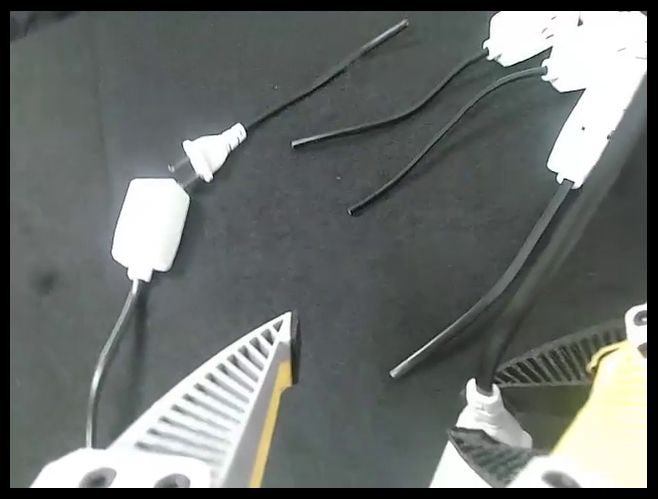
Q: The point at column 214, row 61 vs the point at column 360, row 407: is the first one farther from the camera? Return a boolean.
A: true
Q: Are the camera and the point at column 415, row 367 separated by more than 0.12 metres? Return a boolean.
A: true
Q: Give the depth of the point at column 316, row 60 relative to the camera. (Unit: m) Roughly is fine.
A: about 0.29 metres
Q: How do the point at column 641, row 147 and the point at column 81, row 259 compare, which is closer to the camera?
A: the point at column 641, row 147
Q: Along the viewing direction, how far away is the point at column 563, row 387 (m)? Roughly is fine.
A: about 0.14 metres
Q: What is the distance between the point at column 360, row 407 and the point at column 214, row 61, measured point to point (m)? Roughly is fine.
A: about 0.24 metres
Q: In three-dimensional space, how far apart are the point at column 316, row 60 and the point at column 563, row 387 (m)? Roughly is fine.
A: about 0.24 metres
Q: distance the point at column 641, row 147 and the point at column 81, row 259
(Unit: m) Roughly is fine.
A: about 0.31 metres
